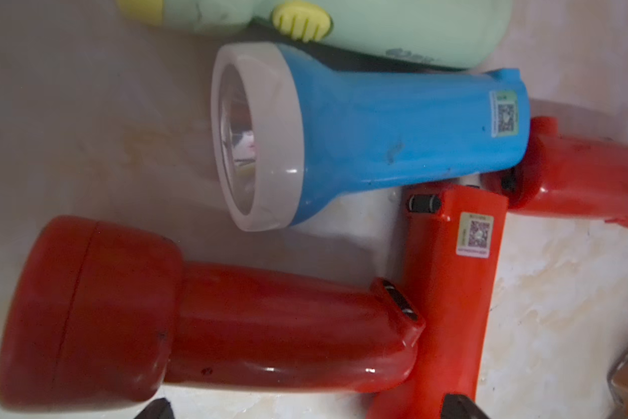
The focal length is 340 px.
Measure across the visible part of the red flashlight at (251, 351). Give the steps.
Real size ≈ 11.6 cm
Edges: (10, 306), (403, 380)
Size in the image = √((403 - 10)² + (380 - 306)²) = 400 px
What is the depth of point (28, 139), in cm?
9.7
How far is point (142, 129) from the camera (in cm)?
10.7
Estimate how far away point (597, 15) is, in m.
0.174
